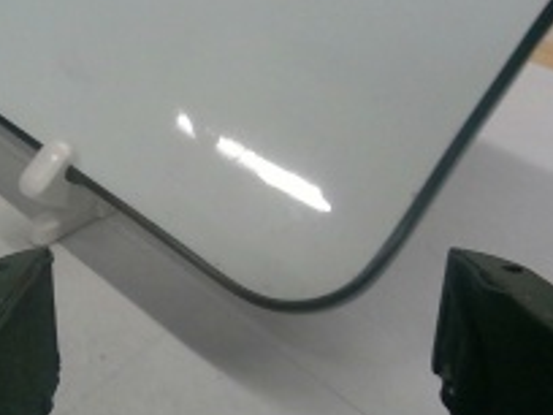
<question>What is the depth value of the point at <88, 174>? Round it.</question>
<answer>Approx. 20 cm.</answer>
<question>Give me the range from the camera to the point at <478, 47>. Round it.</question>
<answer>Approx. 18 cm.</answer>
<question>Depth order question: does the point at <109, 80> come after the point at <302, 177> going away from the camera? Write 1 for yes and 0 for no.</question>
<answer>1</answer>
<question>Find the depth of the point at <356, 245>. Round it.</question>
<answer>Approx. 17 cm.</answer>
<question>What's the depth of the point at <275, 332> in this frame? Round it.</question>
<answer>Approx. 20 cm.</answer>
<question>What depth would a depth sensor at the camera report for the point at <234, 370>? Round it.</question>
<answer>Approx. 19 cm.</answer>
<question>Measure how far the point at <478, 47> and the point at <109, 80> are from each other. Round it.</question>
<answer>Approx. 12 cm.</answer>
